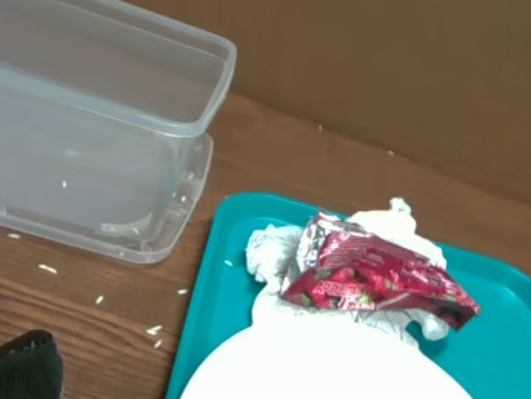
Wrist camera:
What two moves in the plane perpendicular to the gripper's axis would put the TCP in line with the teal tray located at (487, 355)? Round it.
14 cm right, 20 cm down

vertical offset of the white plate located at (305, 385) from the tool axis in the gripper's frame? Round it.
15 cm down

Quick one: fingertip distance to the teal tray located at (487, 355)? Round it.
31 cm

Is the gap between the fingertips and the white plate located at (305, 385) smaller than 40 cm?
Yes

